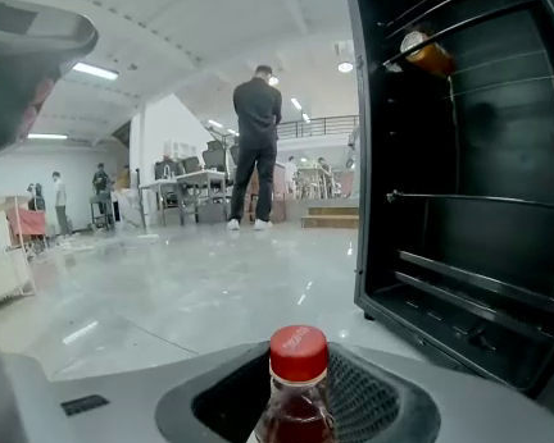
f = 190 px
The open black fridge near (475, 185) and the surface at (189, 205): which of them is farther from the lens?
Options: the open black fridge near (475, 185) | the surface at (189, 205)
the surface at (189, 205)
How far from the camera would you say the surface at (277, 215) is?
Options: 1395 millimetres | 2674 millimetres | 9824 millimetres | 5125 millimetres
2674 millimetres
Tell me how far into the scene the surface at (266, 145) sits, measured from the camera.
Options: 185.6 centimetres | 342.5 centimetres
185.6 centimetres
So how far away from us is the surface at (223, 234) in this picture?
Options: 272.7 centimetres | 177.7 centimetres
177.7 centimetres
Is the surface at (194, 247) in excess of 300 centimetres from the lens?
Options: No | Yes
No
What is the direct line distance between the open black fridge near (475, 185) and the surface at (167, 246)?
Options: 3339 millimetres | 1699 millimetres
1699 millimetres
